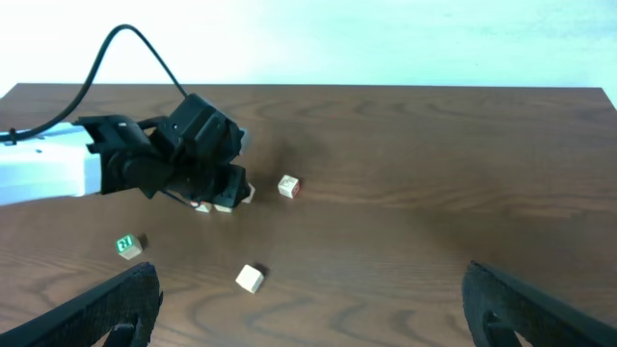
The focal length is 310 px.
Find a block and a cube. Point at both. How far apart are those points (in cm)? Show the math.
Block: pixel (249, 280), depth ≈ 50.3 cm
Cube: pixel (129, 249), depth ≈ 55.7 cm
Difference in the image plane ≈ 22.7 cm
Depth difference = 55.7 − 50.3 = 5.4 cm
Distance = √(difference in the image plane² + depth difference²) = √(22.7² + 5.4²) = 23.3 cm
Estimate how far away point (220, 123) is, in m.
0.387
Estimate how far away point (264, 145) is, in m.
0.707
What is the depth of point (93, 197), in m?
0.670
